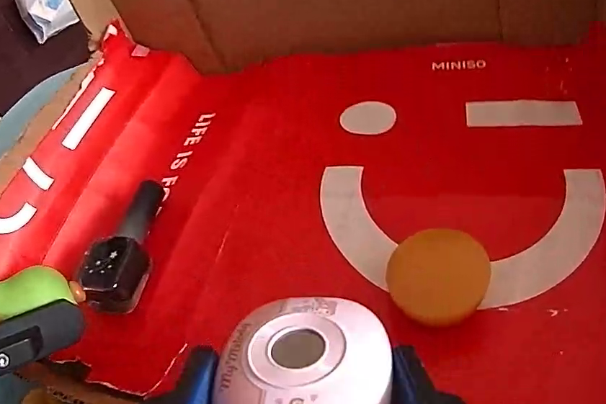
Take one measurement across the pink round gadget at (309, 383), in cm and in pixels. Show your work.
Real size ≈ 4.3 cm
Edge pixels: (215, 377), (391, 390)
Size in pixels = √((391 − 215)² + (390 − 377)²) = 176 px
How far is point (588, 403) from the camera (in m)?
0.117
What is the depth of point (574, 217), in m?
0.163
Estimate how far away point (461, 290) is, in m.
0.143
